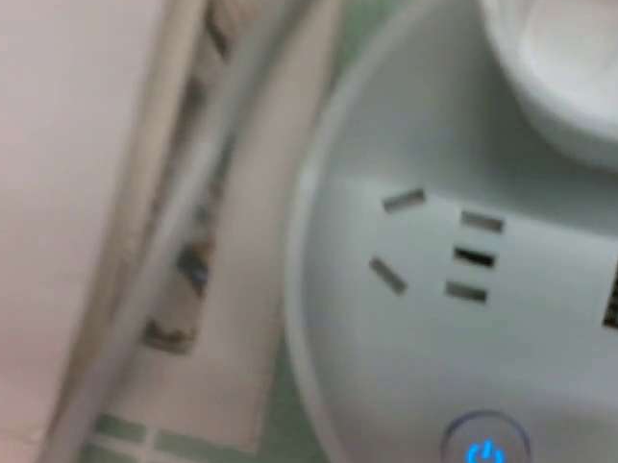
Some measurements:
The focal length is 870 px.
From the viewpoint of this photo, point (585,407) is 0.146 m away.
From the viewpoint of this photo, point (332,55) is 0.180 m away.
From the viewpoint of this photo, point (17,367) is 0.168 m away.
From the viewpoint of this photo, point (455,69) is 0.150 m away.
